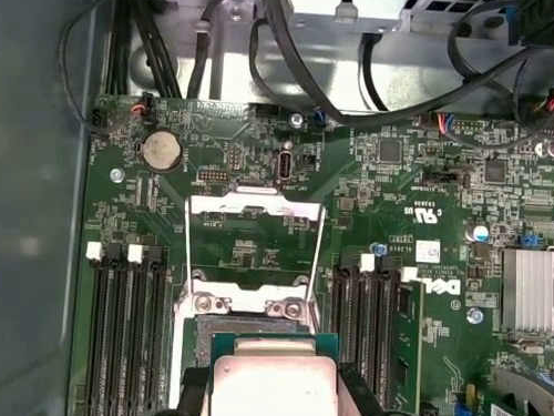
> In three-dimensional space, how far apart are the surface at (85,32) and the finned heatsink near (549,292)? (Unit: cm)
27.3 cm.
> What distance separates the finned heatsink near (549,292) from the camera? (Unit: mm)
233 mm.
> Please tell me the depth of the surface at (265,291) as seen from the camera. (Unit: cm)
22.7 cm.
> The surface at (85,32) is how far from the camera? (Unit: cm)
22.0 cm.
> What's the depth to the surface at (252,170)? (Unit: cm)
23.7 cm.
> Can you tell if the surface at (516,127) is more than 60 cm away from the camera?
Nope.
